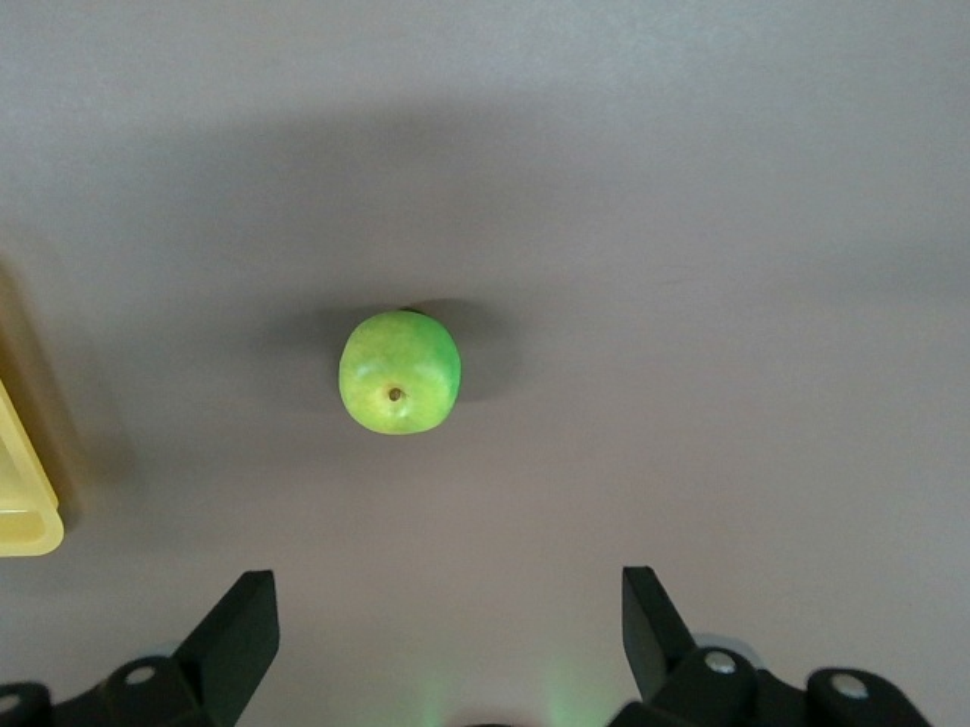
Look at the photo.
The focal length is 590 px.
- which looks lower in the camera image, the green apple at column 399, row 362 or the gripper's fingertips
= The gripper's fingertips.
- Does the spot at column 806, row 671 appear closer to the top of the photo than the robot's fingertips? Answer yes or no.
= No.
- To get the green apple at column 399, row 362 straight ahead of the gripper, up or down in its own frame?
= up
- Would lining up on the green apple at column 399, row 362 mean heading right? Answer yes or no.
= No.
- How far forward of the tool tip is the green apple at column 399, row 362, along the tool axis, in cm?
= 20.7
